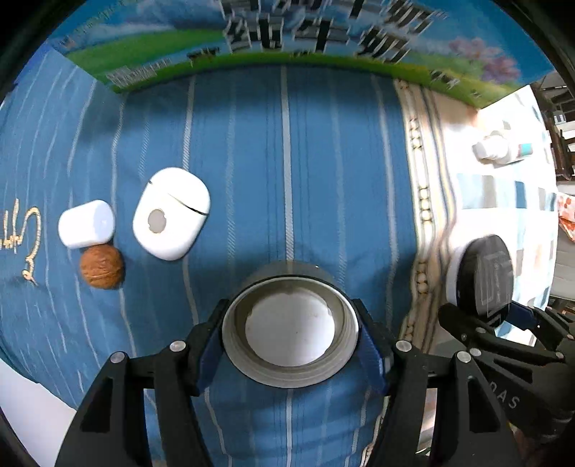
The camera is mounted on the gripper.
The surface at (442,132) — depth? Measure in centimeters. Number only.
15.3
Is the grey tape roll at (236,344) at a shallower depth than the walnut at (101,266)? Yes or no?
yes
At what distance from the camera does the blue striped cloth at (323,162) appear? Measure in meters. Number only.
0.155
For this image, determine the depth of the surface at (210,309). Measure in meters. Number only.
0.161
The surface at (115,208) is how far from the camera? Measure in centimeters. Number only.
15.0
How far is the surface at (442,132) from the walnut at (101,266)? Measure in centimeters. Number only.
33.4
